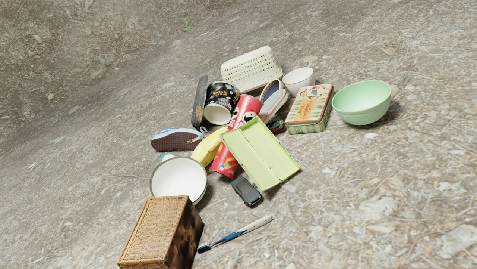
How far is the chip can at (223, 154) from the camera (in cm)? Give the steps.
Edge pixels: (253, 96), (220, 173)
Actual span across the line of sight ~ 23.6 cm
Apparent span = sqrt((253 - 220)**2 + (173 - 96)**2) = 84 px
Focal length ~ 340 px
Depth = focal length * actual span / apparent span = 340 * 23.6 / 84 = 95.5 cm
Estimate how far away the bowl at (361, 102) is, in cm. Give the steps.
Edge pixels: (331, 101), (390, 101)
Actual span across the line of sight ~ 15.9 cm
Apparent span = 390 - 331 = 59 px
Depth = focal length * actual span / apparent span = 340 * 15.9 / 59 = 91.6 cm
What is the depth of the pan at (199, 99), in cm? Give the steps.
Edge pixels: (205, 74), (196, 129)
Actual span across the line of sight ~ 19.2 cm
Apparent span = sqrt((205 - 196)**2 + (129 - 74)**2) = 56 px
Depth = focal length * actual span / apparent span = 340 * 19.2 / 56 = 116.6 cm
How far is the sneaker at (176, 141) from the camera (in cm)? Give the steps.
Edge pixels: (150, 142), (200, 140)
Actual span across the line of sight ~ 18.0 cm
Apparent span = sqrt((200 - 150)**2 + (142 - 140)**2) = 50 px
Depth = focal length * actual span / apparent span = 340 * 18.0 / 50 = 122.4 cm
